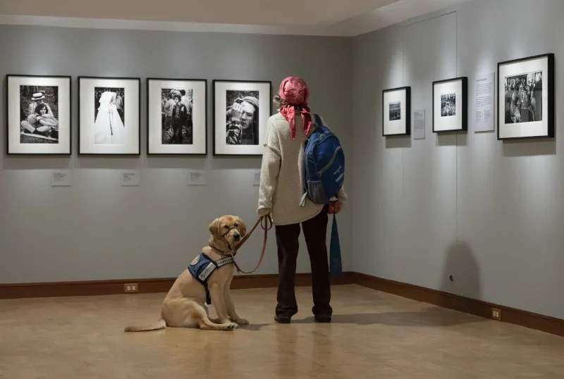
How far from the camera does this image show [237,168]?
9062 mm

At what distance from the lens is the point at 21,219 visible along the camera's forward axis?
27.8 feet

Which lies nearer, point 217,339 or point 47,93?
point 217,339

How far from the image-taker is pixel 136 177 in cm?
877

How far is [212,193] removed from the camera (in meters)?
8.99

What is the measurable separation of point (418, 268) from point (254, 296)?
5.53ft

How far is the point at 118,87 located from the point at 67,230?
161cm

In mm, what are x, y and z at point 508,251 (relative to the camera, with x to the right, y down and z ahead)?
(1857, 511, 6707)

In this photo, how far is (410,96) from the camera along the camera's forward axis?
8250 mm

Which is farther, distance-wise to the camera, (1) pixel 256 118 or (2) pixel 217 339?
(1) pixel 256 118

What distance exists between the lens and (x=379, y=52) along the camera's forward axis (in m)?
8.83

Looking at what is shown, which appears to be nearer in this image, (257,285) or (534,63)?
(534,63)

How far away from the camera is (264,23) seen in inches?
341

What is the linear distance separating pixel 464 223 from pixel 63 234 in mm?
4128

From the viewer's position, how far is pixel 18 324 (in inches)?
269

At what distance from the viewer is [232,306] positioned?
6.52 meters

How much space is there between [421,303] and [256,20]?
3375 millimetres

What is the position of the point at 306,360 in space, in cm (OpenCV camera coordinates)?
(16, 109, 524)

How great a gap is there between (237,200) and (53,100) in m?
2.22

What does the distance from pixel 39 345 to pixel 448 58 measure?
4.36 m

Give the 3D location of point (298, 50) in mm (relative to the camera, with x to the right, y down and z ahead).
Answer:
(187, -1574, 9258)
